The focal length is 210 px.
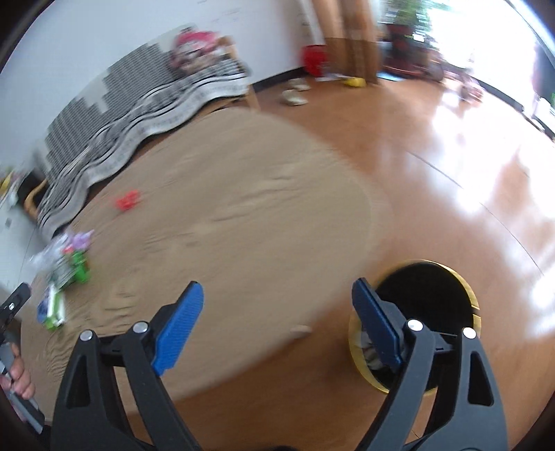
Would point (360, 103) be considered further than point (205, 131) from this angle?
Yes

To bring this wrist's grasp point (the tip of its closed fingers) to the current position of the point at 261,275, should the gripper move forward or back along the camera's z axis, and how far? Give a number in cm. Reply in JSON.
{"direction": "forward", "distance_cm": 5.4}

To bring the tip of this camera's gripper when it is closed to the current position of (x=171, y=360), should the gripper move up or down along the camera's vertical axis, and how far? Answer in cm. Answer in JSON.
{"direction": "down", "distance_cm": 1.7}

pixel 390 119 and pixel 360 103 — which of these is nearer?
pixel 390 119

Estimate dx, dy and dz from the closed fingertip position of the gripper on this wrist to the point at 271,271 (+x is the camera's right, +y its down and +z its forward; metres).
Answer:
(-0.007, 0.002, 0.054)

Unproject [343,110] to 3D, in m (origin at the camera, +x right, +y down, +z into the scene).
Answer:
(0.419, -0.756, 1.177)

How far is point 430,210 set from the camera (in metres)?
0.642

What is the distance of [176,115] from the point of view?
89.5 centimetres

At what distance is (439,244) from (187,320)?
2.465ft

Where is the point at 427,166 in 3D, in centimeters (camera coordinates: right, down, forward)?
(67.5, -27.7, 76.2)

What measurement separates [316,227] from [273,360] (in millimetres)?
480

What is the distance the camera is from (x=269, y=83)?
1.753 metres

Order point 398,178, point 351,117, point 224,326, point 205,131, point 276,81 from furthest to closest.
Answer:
point 276,81 → point 351,117 → point 398,178 → point 205,131 → point 224,326

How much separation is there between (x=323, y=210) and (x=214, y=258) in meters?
0.119

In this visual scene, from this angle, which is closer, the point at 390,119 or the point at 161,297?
the point at 161,297

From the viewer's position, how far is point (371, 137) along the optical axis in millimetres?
951

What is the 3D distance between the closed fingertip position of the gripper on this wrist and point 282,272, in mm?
50

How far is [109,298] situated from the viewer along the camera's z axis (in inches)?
8.25

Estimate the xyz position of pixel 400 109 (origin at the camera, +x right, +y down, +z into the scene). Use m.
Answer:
(0.810, -0.782, 1.079)

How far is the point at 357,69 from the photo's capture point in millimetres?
1365

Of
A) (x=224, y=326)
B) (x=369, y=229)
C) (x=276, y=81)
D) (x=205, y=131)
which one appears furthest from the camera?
(x=276, y=81)

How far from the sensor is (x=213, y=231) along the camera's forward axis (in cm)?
22.7

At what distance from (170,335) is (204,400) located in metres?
0.639

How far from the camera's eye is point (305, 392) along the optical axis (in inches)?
16.86

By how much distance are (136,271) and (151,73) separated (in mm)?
1575

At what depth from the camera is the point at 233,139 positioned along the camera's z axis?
0.340 meters

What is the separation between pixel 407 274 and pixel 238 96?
116.1 cm
